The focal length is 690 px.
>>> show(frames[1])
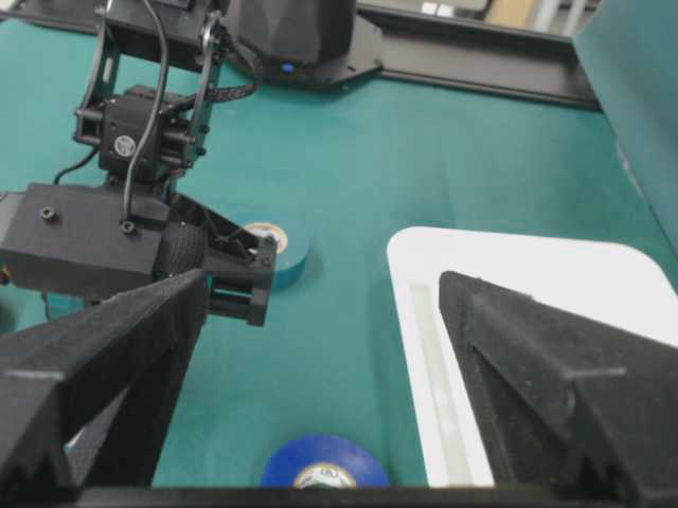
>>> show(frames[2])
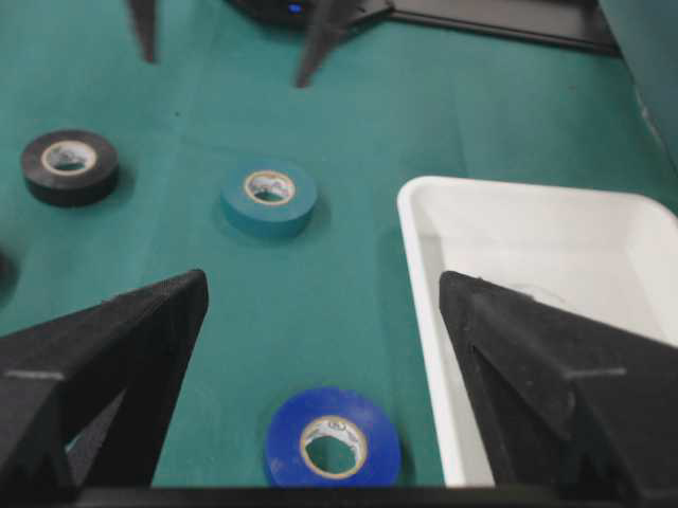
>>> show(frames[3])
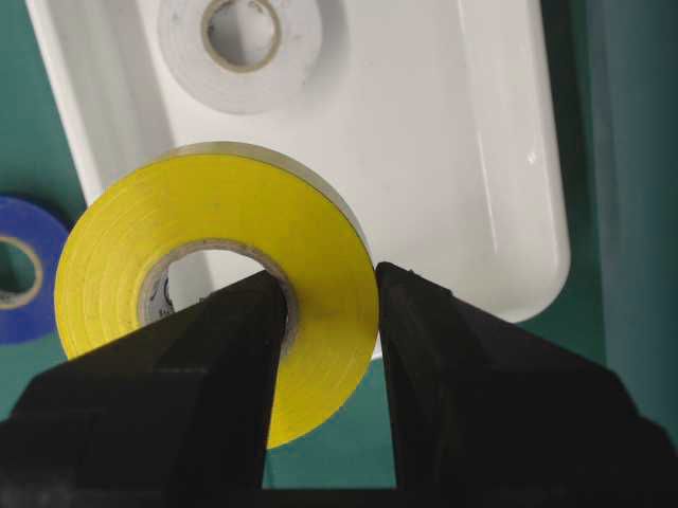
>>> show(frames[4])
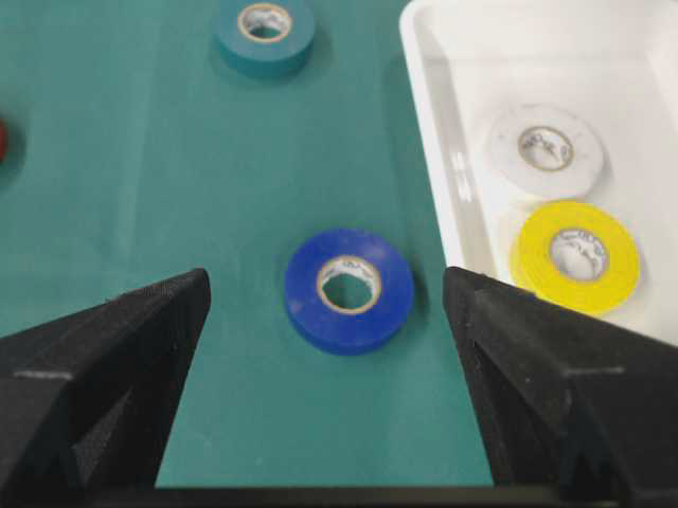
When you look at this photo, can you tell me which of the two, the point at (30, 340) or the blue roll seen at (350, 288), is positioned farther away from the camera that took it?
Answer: blue roll seen at (350, 288)
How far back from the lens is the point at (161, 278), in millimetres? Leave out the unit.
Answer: 401
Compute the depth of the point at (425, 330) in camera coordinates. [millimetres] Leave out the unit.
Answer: 401
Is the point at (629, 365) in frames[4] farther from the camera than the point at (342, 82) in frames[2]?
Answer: No
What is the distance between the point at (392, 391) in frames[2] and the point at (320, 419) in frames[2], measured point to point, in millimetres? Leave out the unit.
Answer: 58
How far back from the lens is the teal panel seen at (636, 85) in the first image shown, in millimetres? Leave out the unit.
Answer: 676
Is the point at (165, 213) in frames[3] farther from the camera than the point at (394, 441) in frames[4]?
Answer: No
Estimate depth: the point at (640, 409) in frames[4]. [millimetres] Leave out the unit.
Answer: 81
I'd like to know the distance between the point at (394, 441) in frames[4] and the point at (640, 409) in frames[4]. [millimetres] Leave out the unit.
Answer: 300
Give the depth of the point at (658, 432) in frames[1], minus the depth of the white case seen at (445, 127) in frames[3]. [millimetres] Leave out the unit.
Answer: -281
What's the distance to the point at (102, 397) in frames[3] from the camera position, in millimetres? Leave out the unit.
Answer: 83
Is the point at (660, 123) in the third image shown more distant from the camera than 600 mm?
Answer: No
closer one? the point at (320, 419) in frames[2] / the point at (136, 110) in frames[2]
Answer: point at (320, 419) in frames[2]
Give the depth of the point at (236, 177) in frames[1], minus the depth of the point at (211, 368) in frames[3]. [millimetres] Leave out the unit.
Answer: 492
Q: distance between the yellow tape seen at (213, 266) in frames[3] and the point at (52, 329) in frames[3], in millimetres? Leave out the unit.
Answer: 85
